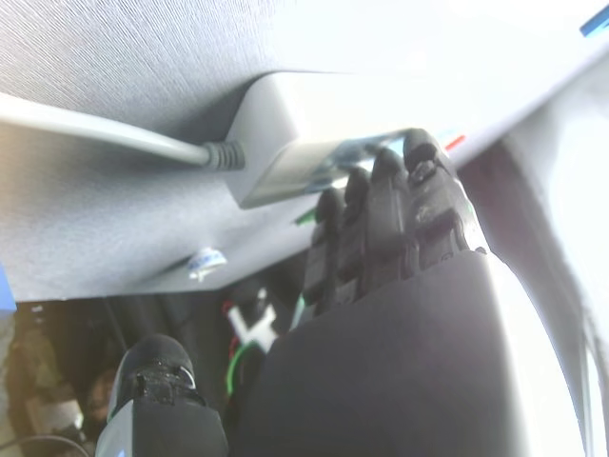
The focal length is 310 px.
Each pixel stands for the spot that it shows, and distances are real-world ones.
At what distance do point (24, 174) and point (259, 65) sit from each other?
0.10 m

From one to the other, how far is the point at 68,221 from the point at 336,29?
0.16 meters

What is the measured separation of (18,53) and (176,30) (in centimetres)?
3.8

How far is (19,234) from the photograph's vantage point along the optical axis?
14.7 cm

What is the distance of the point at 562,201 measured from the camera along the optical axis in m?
0.54

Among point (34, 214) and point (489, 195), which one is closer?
point (34, 214)

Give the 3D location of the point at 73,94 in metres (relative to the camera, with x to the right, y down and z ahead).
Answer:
(-0.074, -0.044, 0.090)

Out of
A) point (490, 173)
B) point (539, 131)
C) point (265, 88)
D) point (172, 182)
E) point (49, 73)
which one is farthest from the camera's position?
point (490, 173)

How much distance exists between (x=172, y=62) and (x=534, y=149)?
23.42 inches

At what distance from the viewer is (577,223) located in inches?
21.21

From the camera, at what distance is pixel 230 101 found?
0.417 ft

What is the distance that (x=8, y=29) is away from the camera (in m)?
0.07

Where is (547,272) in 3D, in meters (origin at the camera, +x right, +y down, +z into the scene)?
(0.466, 0.062, 0.656)

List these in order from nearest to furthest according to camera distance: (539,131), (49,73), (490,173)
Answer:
(49,73), (539,131), (490,173)

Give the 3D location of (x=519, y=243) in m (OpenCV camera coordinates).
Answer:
(0.415, 0.000, 0.673)

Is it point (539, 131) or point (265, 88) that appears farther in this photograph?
point (539, 131)

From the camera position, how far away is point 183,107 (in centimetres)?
11.8

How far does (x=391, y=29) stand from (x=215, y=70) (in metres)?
0.08

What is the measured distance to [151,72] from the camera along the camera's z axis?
9.6 centimetres

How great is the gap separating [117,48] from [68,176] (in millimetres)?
68

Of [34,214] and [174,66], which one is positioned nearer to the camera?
[174,66]

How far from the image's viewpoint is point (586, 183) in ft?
1.60

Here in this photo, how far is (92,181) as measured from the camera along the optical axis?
0.444 ft
